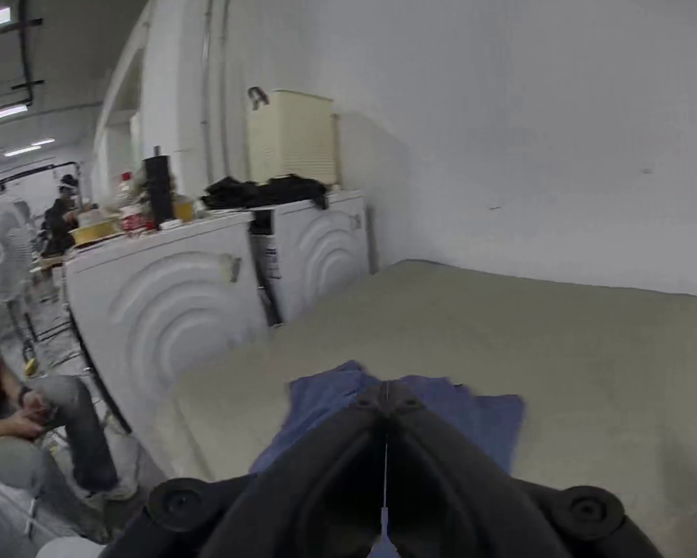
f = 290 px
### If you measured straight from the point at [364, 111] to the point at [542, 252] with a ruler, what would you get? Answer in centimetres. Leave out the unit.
109.4

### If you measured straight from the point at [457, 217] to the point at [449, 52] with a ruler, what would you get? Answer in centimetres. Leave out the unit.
76.8

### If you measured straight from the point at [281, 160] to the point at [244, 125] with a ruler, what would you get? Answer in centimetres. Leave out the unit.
76.1

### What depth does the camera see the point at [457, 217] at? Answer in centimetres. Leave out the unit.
122.6

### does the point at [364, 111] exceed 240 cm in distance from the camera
no

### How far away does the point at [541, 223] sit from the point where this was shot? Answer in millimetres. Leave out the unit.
999

